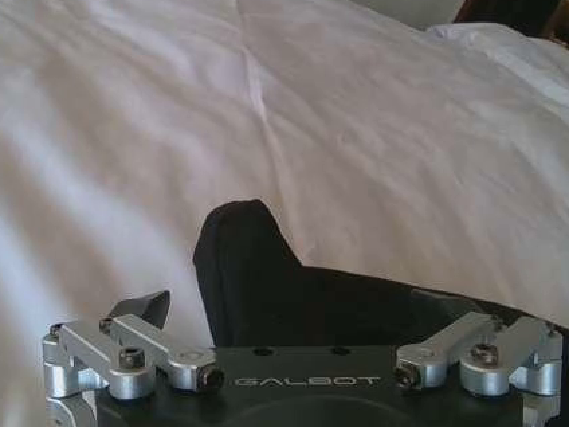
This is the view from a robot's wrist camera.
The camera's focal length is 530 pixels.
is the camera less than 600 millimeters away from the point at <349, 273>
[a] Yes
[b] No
a
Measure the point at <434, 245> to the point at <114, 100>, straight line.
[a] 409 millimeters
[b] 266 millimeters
b
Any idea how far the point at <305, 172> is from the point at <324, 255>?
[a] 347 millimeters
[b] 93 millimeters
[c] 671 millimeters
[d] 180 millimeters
b
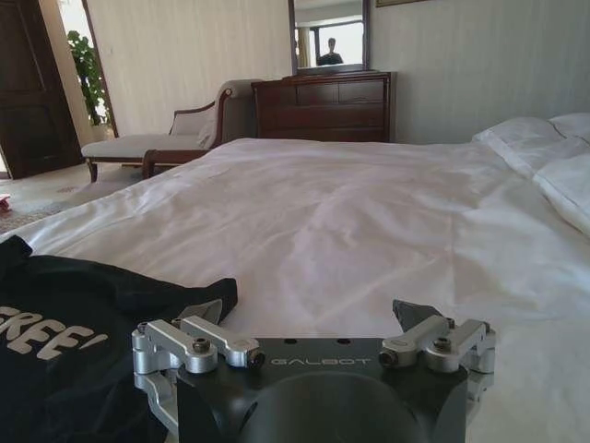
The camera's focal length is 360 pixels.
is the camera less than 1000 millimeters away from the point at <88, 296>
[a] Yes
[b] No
a
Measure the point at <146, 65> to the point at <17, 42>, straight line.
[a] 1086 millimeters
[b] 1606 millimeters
b
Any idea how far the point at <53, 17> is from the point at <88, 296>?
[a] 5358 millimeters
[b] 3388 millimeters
a
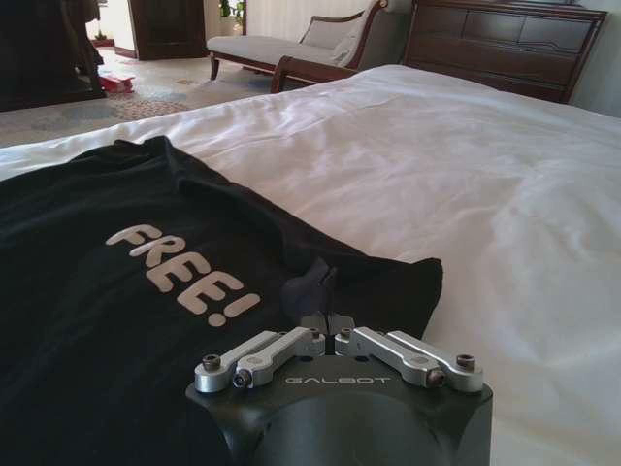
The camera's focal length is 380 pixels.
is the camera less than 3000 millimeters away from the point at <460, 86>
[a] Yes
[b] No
a
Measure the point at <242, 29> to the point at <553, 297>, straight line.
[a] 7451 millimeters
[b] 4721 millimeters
b
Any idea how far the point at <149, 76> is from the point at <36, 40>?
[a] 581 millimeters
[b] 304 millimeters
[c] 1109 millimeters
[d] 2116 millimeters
c
